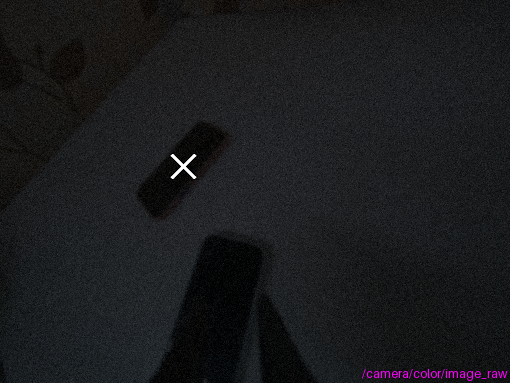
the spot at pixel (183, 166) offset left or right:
6.7 centimeters to the left.
